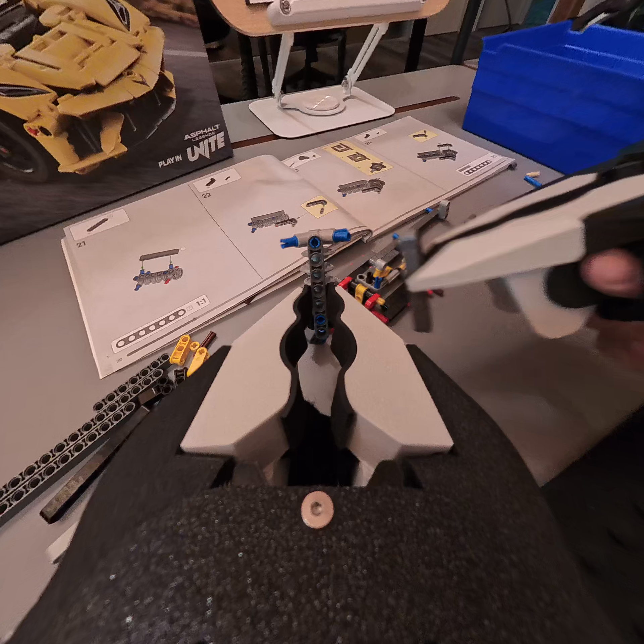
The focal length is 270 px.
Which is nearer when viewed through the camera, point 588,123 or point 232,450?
point 232,450

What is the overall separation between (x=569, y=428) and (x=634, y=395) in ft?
0.200

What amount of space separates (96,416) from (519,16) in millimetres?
6493

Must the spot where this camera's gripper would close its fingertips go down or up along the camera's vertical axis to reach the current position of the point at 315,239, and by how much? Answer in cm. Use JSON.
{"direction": "up", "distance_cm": 2.6}

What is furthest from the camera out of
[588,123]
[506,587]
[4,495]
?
[588,123]

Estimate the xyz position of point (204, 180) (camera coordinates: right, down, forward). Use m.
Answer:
(-0.139, -0.167, 0.321)

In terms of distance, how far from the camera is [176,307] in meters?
0.229

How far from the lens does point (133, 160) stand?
0.307m

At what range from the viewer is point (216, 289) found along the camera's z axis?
0.782ft

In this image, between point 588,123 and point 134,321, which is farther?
point 588,123

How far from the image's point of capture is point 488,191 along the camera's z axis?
1.103ft

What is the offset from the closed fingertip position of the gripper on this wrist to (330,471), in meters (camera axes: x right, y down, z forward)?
(0.005, 0.105, 0.012)

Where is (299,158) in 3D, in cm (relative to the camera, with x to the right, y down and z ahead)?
(-3.1, -22.4, 37.0)

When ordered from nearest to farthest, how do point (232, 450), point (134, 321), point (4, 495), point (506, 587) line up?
point (506, 587)
point (232, 450)
point (4, 495)
point (134, 321)

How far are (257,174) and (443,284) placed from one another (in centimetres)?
29.7

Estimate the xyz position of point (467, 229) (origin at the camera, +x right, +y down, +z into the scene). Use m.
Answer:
(0.073, -0.046, 0.135)

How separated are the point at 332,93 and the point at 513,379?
58.0 cm

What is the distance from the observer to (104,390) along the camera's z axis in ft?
0.630

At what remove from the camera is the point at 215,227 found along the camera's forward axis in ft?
0.936

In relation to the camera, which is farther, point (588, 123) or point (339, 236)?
point (588, 123)

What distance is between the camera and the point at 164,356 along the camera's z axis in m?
0.201

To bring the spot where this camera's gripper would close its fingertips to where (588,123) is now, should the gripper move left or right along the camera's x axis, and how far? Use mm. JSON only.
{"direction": "right", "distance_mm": 310}

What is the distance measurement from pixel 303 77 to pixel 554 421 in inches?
111.87

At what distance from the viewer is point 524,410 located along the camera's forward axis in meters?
0.186

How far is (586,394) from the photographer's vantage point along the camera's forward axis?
0.628 feet

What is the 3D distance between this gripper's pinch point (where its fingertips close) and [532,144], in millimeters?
427

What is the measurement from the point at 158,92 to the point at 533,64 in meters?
0.436
